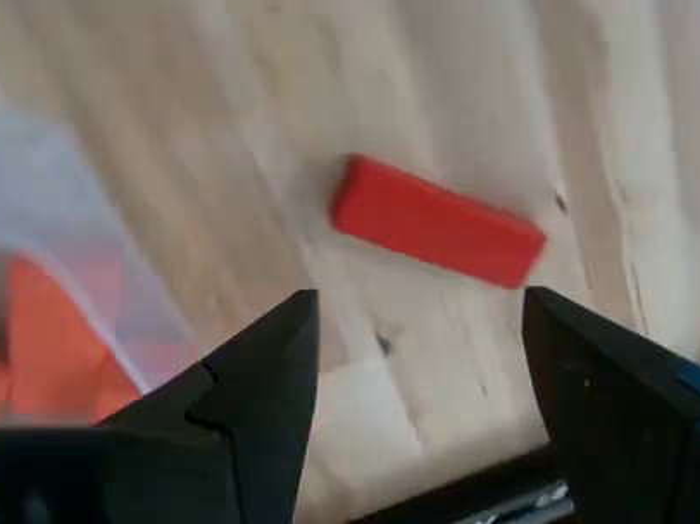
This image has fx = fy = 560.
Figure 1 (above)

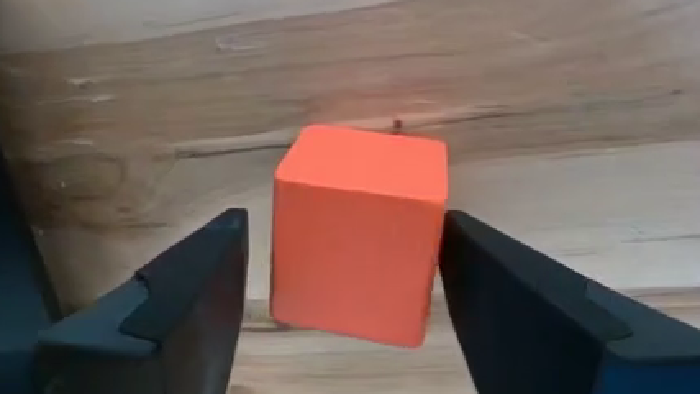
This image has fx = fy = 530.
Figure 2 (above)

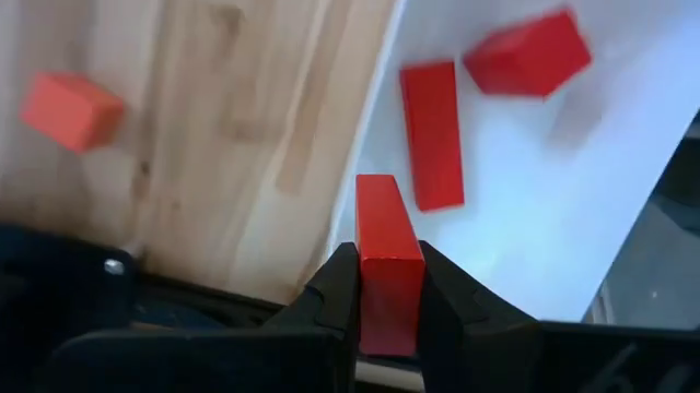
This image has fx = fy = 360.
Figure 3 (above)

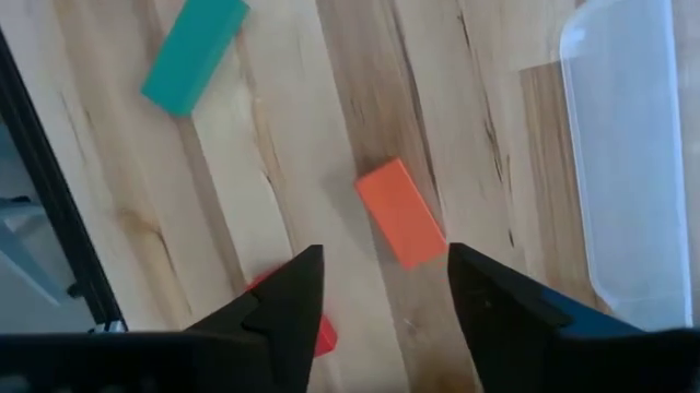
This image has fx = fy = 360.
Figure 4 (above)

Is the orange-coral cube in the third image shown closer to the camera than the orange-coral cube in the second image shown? no
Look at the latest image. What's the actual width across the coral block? approx. 29 millimeters
